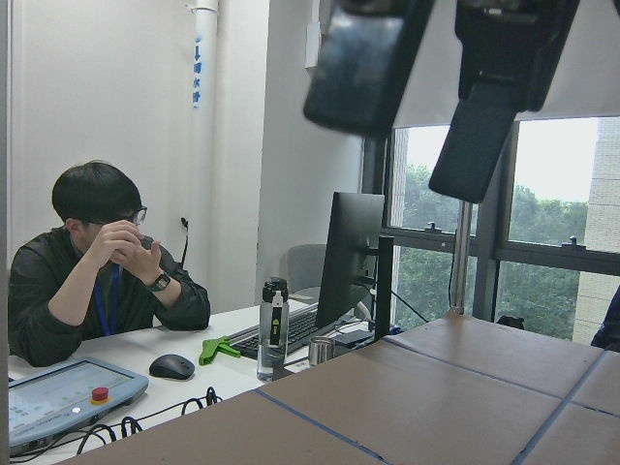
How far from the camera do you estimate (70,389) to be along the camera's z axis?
0.89m

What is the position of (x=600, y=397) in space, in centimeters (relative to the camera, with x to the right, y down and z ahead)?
(53.4, 30.0, 82.6)

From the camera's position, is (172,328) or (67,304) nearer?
(67,304)

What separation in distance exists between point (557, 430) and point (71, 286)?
3.354 ft

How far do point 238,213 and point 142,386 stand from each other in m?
1.66

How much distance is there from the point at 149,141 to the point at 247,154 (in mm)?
615

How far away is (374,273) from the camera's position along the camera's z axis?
140.2 cm

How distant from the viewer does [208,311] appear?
1.40 meters

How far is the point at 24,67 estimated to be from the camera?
210.9 centimetres

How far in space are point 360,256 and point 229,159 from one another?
4.967 feet

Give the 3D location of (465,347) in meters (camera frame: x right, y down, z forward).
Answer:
(0.367, 0.266, 1.067)

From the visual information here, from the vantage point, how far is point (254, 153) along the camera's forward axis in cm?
244.1

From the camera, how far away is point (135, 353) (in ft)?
3.83

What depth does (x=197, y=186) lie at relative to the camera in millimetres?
2608

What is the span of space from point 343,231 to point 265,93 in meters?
1.53

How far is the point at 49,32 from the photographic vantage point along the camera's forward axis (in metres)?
2.16

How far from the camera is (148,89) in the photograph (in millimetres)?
2573

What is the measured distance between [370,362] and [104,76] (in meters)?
2.19

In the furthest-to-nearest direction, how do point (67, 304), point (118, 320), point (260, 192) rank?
1. point (260, 192)
2. point (118, 320)
3. point (67, 304)

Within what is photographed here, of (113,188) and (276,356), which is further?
(113,188)

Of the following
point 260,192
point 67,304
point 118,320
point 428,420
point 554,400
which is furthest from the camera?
point 260,192

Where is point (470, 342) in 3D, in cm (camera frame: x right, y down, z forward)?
(39.3, 26.5, 111.0)

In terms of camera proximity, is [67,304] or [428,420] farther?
[67,304]
